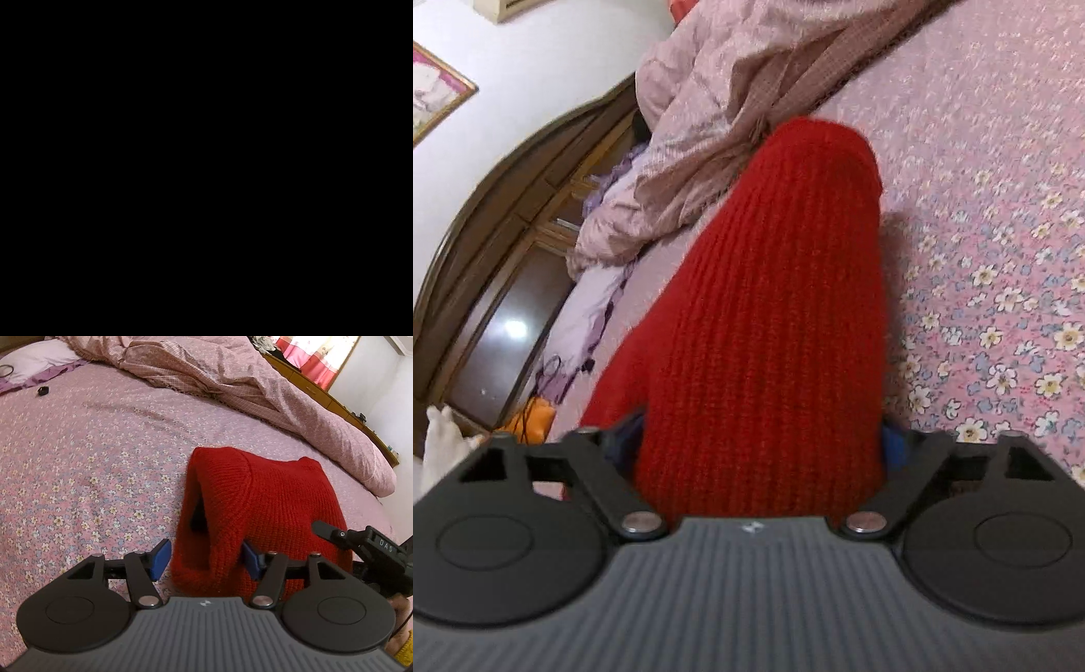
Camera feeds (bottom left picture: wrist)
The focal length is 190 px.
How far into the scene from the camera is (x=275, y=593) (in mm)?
63

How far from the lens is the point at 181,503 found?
0.236 m

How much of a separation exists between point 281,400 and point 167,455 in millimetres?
467

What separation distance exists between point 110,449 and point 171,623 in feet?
0.853

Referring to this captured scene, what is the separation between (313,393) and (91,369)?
7.779ft

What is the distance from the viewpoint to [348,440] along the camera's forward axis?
1.961ft

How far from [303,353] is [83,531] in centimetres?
282.4

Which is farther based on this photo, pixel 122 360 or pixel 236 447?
pixel 122 360

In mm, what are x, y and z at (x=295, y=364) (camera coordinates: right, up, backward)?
(1143, 1724, -1854)

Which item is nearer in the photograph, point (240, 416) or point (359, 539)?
point (359, 539)

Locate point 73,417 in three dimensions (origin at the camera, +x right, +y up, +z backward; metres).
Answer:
(-0.238, 0.145, -0.264)

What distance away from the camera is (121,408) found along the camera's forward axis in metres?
0.335

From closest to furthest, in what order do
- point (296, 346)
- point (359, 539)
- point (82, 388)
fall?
point (359, 539), point (82, 388), point (296, 346)

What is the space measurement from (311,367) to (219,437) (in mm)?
2465

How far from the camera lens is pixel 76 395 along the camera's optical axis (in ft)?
1.030

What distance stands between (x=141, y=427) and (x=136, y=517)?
191 millimetres

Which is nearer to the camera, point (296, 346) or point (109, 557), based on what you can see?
point (109, 557)

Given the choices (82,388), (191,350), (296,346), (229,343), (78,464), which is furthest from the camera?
(296,346)

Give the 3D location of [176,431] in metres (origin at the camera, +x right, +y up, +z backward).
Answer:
(-0.057, 0.124, -0.344)

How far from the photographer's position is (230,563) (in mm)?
134

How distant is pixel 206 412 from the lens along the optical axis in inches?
18.55

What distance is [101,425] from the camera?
0.279m

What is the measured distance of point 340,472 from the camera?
2.059 feet
